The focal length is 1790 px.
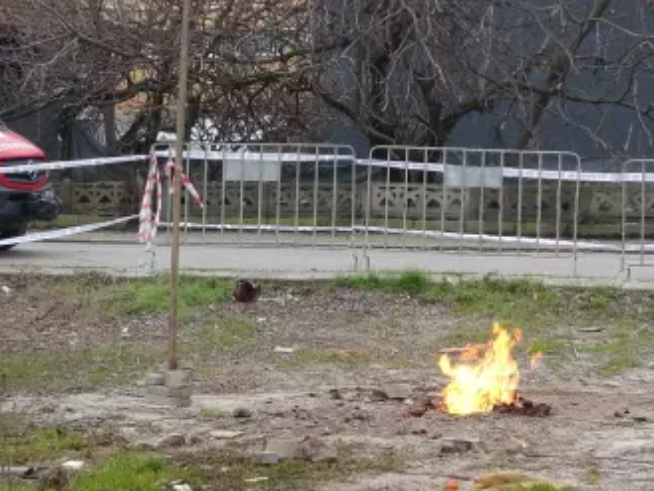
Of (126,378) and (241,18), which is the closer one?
(126,378)

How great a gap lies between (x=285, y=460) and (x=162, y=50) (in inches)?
658

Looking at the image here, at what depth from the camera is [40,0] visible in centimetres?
2621

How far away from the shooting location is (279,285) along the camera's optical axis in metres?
17.2

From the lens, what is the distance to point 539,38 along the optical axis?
2606cm

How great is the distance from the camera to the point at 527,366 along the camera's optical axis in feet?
43.9

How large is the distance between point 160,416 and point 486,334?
428 cm

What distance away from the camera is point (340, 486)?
29.9 ft

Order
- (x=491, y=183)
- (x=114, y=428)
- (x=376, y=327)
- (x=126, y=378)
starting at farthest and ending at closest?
(x=491, y=183) > (x=376, y=327) > (x=126, y=378) > (x=114, y=428)

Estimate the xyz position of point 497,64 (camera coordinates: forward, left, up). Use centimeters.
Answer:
(2583, -244, 259)

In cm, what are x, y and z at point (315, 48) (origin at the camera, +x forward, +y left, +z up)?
(2583, 17, 283)

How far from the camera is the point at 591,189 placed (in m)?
21.3

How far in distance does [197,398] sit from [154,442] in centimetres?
166

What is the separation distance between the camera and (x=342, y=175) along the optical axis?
20487 millimetres

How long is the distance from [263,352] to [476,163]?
21.9ft

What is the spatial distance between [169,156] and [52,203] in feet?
9.79

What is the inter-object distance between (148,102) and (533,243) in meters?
9.34

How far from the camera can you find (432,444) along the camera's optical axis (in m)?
10.2

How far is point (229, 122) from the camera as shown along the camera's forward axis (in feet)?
87.2

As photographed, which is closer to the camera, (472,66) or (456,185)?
(456,185)

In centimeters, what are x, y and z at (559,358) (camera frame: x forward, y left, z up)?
(1384, -178, -87)

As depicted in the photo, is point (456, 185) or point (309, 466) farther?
point (456, 185)

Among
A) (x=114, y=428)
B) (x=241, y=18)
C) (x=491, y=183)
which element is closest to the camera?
(x=114, y=428)
